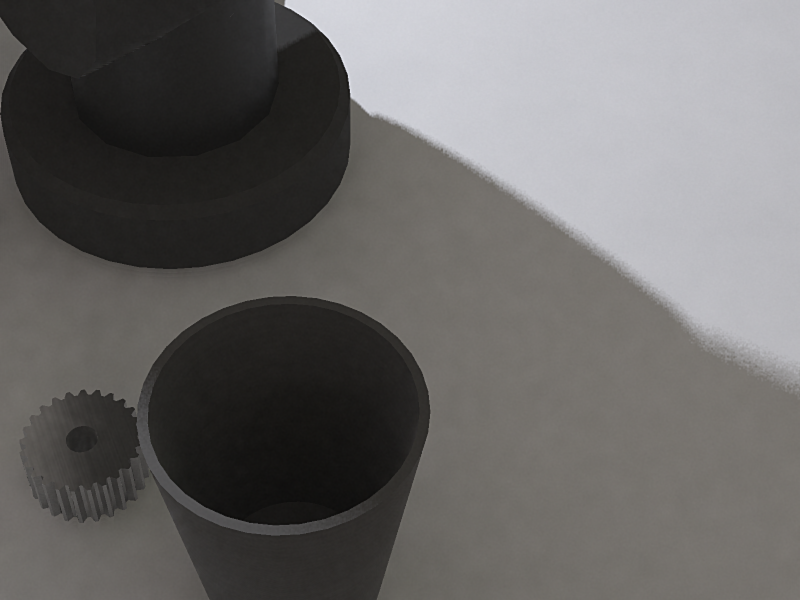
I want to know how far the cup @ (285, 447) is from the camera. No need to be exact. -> ~46 cm
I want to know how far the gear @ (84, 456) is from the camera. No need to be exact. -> ~47 cm
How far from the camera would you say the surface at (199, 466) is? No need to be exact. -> ~44 cm
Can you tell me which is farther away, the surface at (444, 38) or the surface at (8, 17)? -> the surface at (444, 38)
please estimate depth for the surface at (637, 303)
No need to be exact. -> ~55 cm
